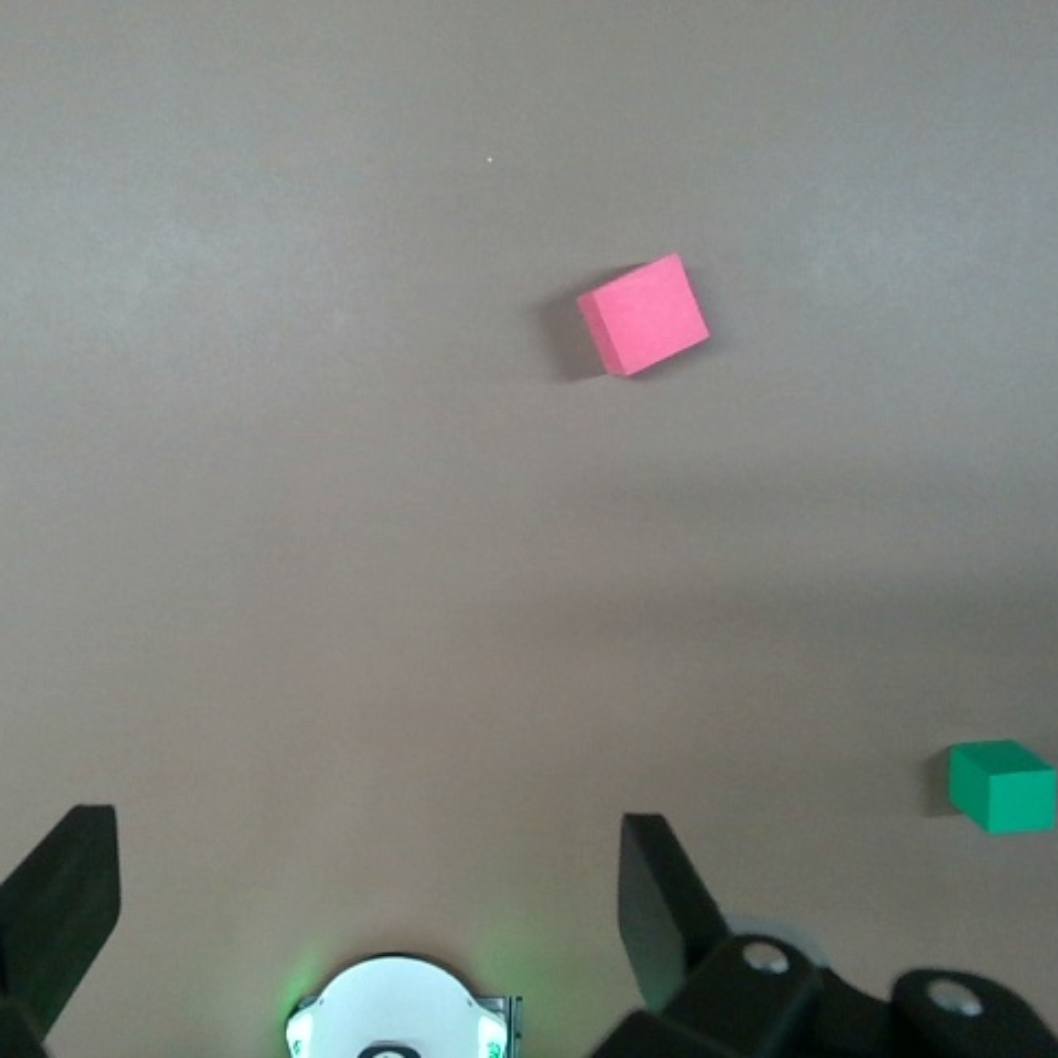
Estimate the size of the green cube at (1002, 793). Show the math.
True span ≈ 6.9 cm
Endpoints: (1002, 741), (1002, 832)
Span in pixels = 832 - 741 = 91 px
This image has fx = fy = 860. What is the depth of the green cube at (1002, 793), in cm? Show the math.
Depth = focal length · true span / span in pixels = 860 · 6.9 / 91 = 65.2 cm
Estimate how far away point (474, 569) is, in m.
0.647
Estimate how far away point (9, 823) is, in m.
0.697
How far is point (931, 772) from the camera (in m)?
0.679
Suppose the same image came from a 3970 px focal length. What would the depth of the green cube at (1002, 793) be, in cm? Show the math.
Depth = focal length · true span / span in pixels = 3970 · 6.9 / 91 = 301.0 cm
